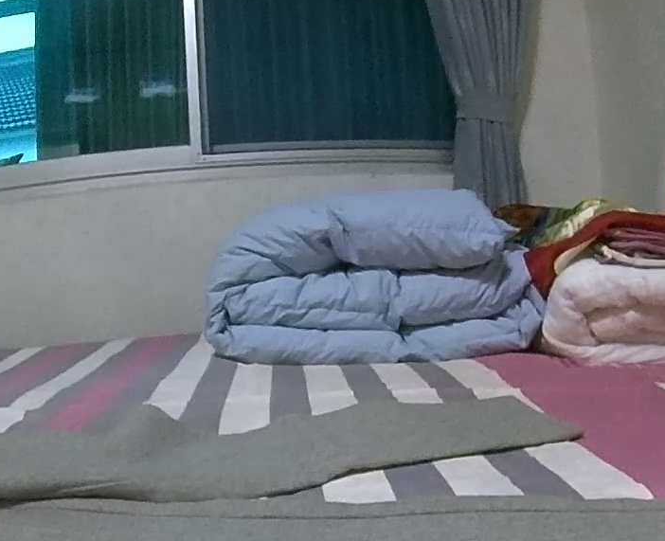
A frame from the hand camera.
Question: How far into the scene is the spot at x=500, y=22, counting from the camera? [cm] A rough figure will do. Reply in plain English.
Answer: Along the camera's viewing axis, the spot at x=500, y=22 is 194 cm out.

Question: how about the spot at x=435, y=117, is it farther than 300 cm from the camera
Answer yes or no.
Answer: no

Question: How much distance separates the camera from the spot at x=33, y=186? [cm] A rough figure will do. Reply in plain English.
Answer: The distance from the camera to the spot at x=33, y=186 is 190 cm.

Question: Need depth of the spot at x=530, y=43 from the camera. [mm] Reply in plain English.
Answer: Looking through the camera, the spot at x=530, y=43 is about 2051 mm away.

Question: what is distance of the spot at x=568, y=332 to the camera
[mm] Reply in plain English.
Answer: The estimated depth of the spot at x=568, y=332 from the camera is 1084 mm.

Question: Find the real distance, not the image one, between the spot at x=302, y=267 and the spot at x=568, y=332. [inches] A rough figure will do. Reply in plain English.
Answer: The direct distance between the spot at x=302, y=267 and the spot at x=568, y=332 works out to 17 in.

